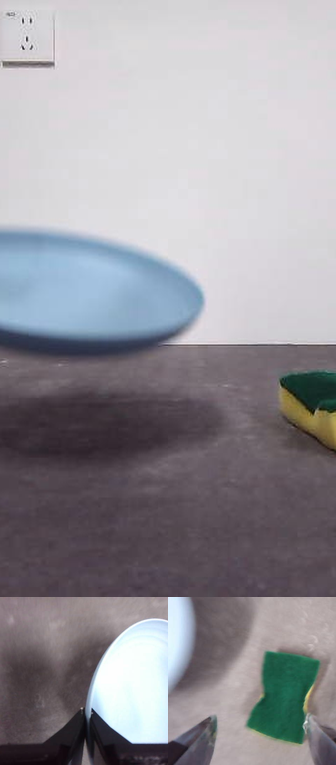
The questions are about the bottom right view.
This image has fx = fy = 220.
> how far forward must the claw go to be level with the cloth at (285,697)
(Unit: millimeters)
107 millimeters.
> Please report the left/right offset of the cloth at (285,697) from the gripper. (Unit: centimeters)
Right: 2.6 centimeters.
